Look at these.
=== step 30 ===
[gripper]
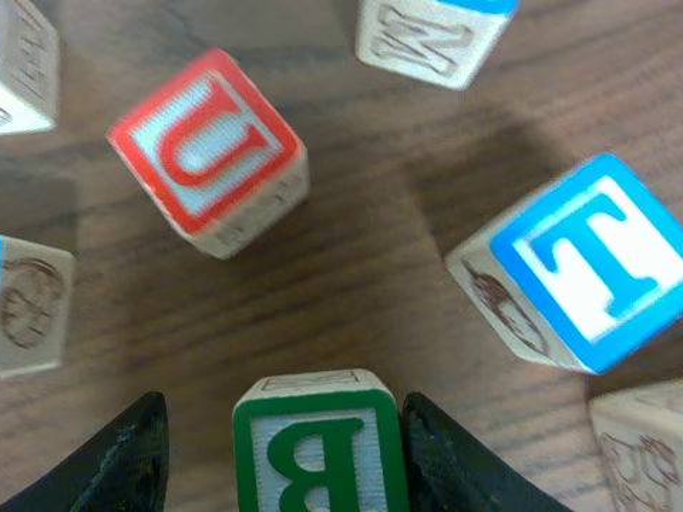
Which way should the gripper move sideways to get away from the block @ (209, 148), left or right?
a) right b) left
a

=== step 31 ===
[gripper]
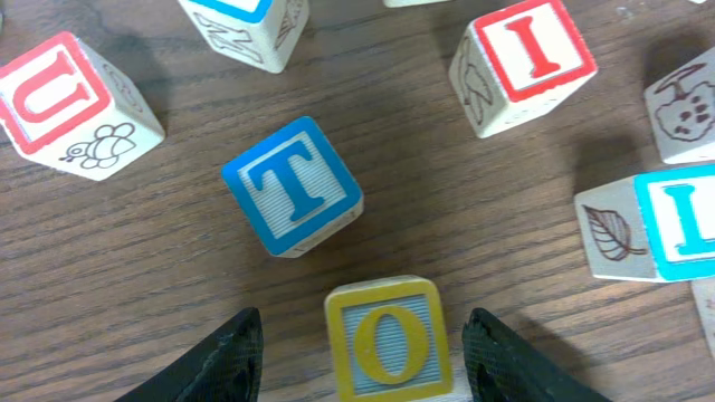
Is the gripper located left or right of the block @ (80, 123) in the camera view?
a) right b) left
a

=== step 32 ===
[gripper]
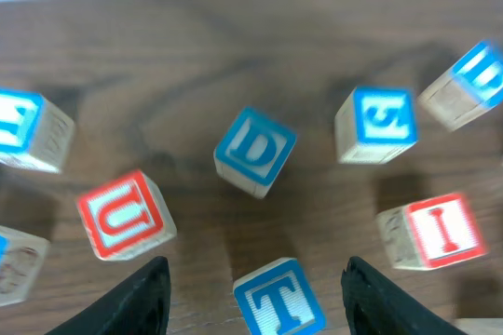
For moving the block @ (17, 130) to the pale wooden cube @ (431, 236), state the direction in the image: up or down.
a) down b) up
a

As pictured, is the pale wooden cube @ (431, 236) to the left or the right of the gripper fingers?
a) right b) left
a

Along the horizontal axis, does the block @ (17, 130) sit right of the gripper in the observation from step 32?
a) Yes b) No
b

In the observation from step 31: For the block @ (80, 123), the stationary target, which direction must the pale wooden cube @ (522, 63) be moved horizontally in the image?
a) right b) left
b

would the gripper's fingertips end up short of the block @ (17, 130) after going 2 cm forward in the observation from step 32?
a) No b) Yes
b

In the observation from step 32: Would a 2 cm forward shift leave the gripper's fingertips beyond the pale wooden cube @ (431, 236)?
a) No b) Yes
a

